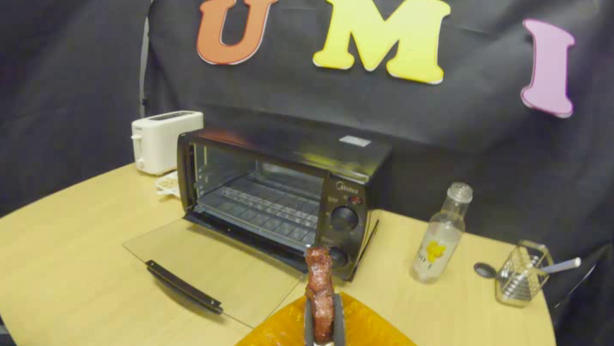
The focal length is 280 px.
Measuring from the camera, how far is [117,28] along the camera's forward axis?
0.696 meters

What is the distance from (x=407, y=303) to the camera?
37.9cm

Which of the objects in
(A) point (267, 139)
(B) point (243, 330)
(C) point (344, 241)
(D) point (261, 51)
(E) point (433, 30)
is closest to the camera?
(B) point (243, 330)

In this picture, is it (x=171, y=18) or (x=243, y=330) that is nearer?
(x=243, y=330)

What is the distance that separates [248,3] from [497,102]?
32.00 inches

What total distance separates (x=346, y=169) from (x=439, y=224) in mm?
190

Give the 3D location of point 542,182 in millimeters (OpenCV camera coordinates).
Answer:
(659, 16, 571)

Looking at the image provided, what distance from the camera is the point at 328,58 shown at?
714mm

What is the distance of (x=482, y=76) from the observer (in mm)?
586

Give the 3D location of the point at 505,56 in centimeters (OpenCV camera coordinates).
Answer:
(52.7, -36.8, 54.3)

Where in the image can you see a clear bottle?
[440, 235]

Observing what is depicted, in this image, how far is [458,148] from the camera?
659 millimetres

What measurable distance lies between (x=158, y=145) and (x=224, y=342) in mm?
614

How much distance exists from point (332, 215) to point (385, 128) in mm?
439

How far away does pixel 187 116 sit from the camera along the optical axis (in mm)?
783

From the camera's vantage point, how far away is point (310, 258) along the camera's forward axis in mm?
144

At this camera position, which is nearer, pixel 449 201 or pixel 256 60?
pixel 449 201

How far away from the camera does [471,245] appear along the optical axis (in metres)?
0.573
